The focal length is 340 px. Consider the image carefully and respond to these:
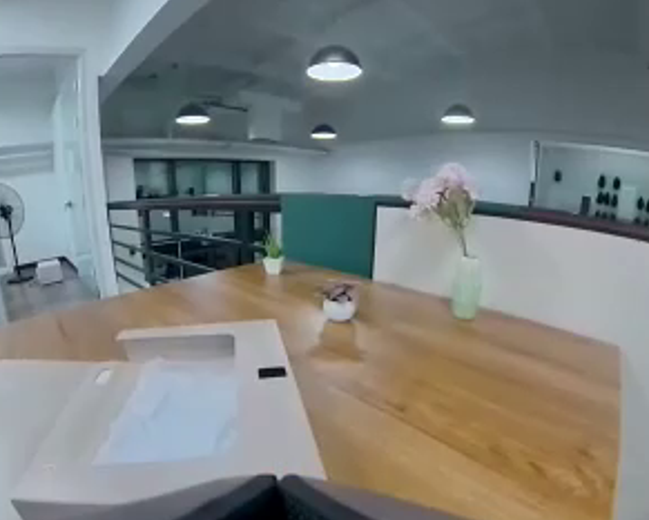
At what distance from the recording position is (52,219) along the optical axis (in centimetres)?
432.4

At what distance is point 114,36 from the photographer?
7.401 ft

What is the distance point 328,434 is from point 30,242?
5.879m

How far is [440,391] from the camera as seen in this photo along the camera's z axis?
0.417 meters

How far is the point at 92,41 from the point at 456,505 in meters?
3.703

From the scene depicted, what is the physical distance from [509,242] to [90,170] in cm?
316.2

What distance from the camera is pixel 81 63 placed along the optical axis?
2.339 meters

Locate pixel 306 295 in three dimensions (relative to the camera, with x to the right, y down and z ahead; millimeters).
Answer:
(-41, 82, 779)

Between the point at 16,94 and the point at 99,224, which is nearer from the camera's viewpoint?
the point at 99,224

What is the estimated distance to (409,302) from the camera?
0.756m

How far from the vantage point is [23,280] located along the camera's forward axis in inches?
148.28

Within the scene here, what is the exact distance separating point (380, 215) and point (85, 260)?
131.48 inches

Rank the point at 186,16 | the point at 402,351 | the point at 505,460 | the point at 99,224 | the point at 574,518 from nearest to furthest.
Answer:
the point at 574,518 → the point at 505,460 → the point at 402,351 → the point at 186,16 → the point at 99,224

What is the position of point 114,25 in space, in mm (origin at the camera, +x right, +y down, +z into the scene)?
(-1648, -2013, 2250)

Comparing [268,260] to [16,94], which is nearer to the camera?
[268,260]

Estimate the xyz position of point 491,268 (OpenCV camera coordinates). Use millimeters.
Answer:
(365, 13, 711)

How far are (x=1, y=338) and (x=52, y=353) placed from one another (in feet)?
0.633

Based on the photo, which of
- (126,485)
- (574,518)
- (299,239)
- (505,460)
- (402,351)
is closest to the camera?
(126,485)

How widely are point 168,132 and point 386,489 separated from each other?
597.4 cm

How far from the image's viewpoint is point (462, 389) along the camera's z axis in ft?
1.379

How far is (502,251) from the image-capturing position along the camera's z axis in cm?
69.0

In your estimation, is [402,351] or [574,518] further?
[402,351]

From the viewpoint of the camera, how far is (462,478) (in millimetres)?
271
